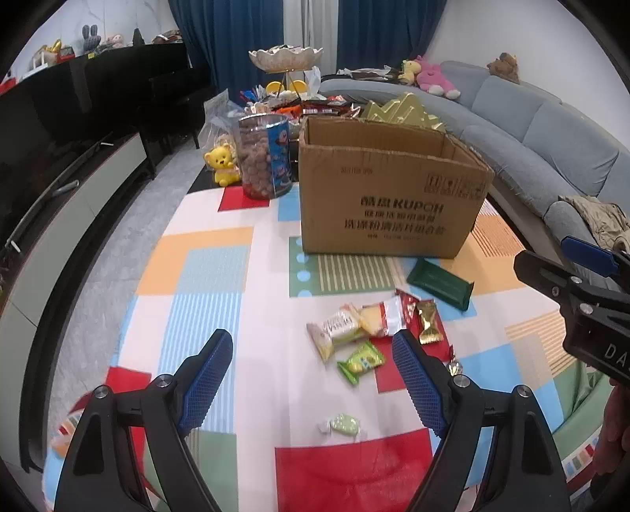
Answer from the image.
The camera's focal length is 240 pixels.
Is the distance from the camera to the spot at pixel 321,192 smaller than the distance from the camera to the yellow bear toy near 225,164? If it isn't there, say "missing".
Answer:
yes
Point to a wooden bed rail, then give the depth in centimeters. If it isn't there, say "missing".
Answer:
missing
